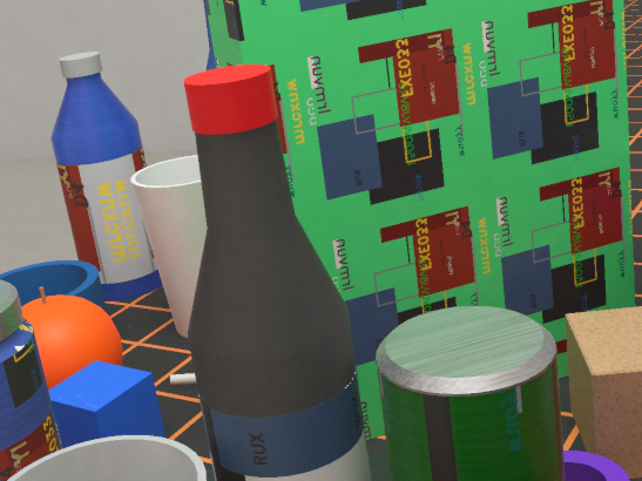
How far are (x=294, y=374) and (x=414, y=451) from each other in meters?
0.054

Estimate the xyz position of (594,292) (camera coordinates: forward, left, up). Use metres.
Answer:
(0.573, -0.153, -0.029)

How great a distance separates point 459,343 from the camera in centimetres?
37.3

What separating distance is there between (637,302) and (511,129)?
0.199m

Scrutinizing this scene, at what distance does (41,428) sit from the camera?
16.83 inches

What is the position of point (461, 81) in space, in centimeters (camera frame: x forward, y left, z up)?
(50.6, -7.0, 8.0)

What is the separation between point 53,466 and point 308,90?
207 mm

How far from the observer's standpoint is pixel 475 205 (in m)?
0.529

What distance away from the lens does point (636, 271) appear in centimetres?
70.6

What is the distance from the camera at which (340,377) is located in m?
0.364

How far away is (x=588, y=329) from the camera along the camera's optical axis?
509mm

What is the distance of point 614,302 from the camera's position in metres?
0.580

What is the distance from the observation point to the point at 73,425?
540 mm
